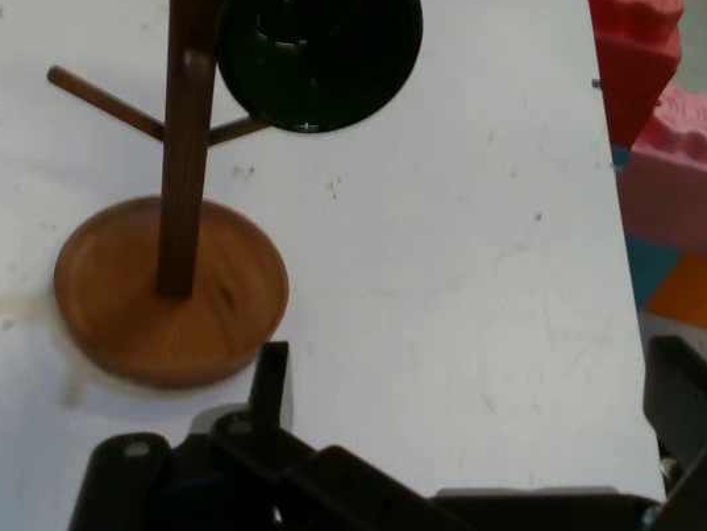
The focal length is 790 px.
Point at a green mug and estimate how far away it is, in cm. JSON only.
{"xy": [323, 21], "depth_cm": 42.0}
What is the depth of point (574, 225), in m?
0.64
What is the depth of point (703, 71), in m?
2.05
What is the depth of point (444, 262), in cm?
58.8
